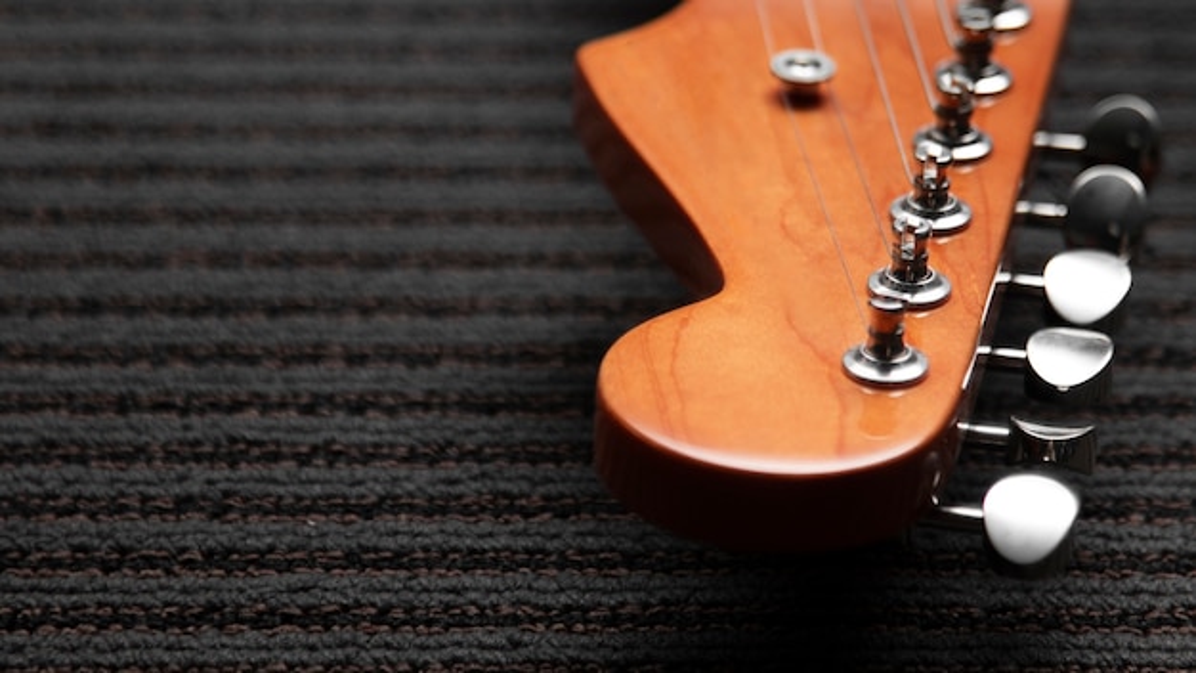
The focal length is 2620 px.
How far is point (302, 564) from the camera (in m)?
0.618
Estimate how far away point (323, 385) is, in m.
0.688
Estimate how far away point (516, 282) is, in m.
0.740
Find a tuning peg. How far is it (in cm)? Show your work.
Location: (1021, 524)
Edge pixels: (929, 513), (1072, 528)
Size in the image = √((1072 - 929)² + (528 - 513)²) = 144 px
True size ≈ 2.9 cm
Distance from the camera = focal length × true size / size in the image = 2620 × 2.9 / 144 = 52.8 cm
